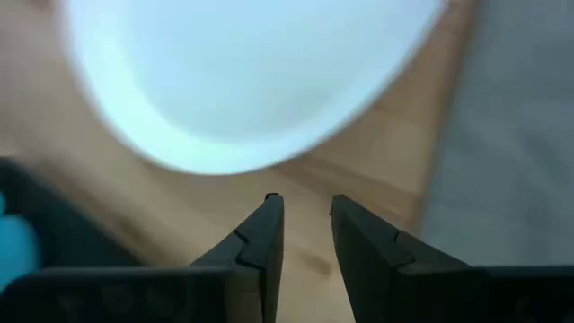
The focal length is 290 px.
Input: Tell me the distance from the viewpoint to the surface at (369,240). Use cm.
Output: Approx. 7.3 centimeters.
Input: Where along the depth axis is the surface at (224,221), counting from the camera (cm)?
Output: Approx. 19.3 centimeters.
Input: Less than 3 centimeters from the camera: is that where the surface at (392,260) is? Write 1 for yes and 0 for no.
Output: 0
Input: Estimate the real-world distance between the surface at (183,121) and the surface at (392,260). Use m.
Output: Approx. 0.159 meters.
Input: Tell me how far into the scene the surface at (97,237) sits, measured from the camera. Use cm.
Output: Approx. 24.8 centimeters.
